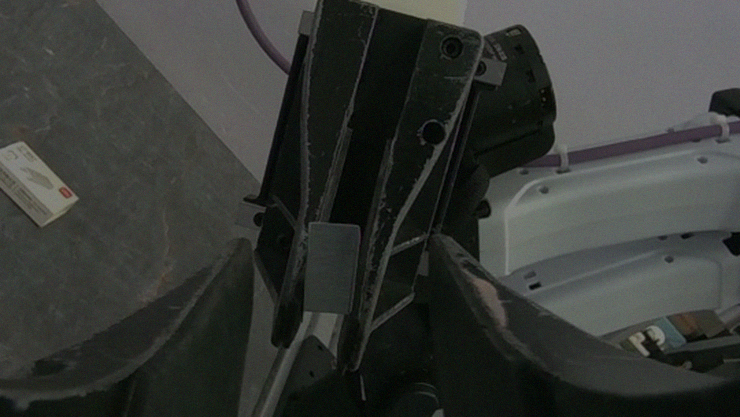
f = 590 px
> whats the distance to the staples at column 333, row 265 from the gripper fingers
approx. 4 mm
